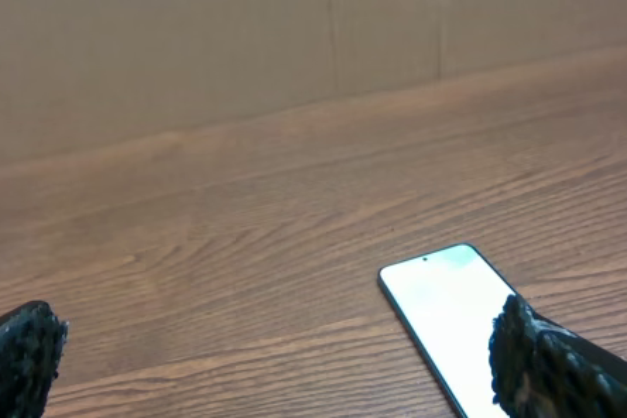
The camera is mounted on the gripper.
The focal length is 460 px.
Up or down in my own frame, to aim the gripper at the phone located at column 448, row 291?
Down
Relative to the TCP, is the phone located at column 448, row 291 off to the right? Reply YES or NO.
YES
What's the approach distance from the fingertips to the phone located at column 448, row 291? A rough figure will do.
Approx. 6 inches
